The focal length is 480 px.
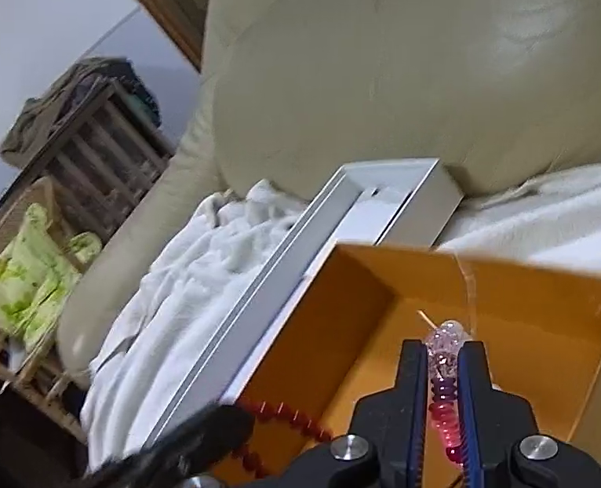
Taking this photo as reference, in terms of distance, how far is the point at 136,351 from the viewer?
2.124 ft

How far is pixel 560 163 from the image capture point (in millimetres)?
298

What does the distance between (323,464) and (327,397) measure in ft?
0.808

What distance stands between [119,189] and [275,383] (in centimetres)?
186.9

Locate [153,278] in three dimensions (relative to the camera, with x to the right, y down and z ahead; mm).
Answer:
(-243, 55, 761)

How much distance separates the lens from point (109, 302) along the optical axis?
807 mm

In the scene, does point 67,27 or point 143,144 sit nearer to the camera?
point 143,144

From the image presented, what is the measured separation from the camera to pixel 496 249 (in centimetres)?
29.8

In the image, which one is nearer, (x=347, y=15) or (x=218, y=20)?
(x=347, y=15)

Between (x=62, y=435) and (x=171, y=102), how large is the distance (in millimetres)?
1850

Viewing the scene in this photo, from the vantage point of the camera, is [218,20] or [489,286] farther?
[218,20]

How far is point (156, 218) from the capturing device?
2.887ft

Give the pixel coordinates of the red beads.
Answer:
(289, 416)

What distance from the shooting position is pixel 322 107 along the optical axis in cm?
50.2

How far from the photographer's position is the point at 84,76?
1835 mm

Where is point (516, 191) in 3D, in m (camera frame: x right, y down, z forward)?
(0.157, -0.039, 0.325)

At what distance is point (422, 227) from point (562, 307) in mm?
167

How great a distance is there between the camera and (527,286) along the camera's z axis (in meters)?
0.194
